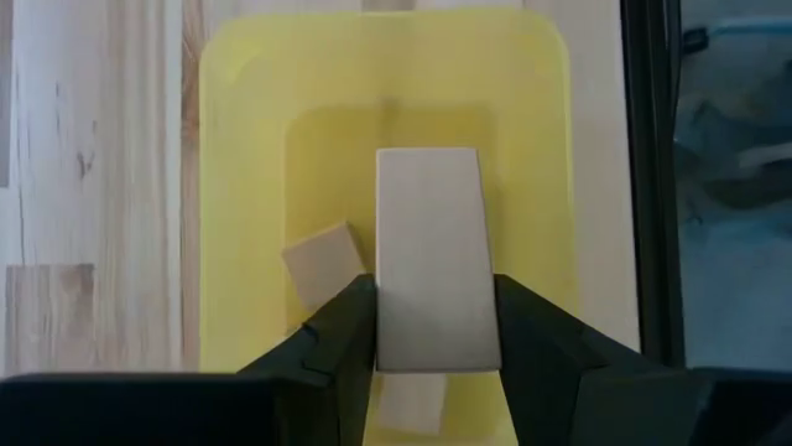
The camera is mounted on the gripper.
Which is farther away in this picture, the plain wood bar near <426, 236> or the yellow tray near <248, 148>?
The yellow tray
